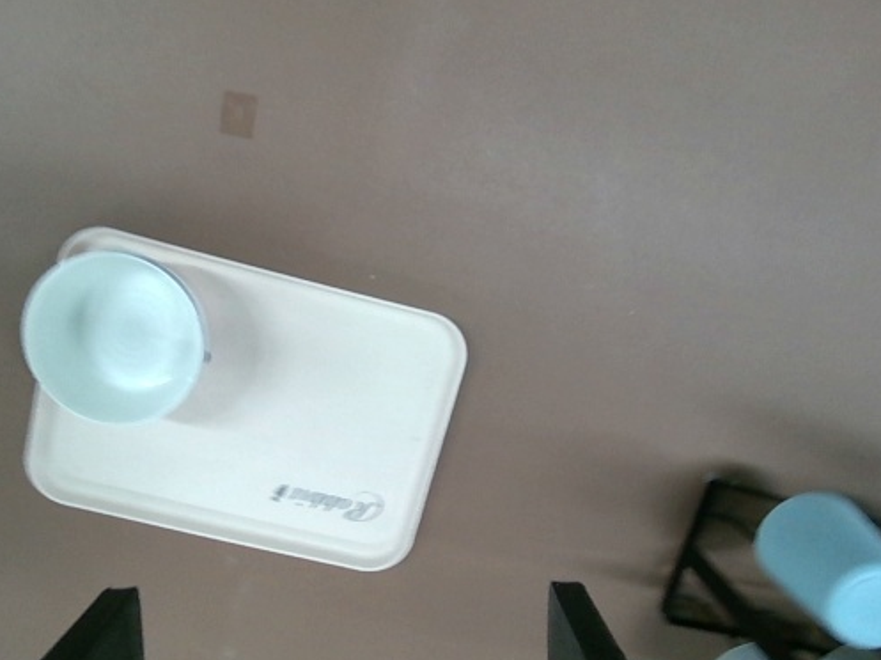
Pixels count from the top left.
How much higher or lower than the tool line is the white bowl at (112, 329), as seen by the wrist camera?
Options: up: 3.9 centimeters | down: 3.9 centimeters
up: 3.9 centimeters
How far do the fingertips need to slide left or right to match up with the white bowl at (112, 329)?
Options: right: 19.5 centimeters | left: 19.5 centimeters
left: 19.5 centimeters
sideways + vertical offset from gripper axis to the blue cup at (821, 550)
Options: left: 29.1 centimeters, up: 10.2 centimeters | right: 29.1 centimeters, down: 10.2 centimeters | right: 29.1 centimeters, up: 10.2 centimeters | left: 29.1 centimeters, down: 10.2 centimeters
right: 29.1 centimeters, down: 10.2 centimeters
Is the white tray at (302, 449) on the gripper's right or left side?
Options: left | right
left
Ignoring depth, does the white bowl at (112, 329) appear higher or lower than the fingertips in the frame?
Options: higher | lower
higher
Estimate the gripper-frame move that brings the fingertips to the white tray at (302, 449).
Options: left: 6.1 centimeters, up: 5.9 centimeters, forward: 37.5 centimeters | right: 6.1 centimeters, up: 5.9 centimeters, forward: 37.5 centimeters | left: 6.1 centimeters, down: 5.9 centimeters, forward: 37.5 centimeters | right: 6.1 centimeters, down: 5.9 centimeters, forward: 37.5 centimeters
left: 6.1 centimeters, down: 5.9 centimeters, forward: 37.5 centimeters
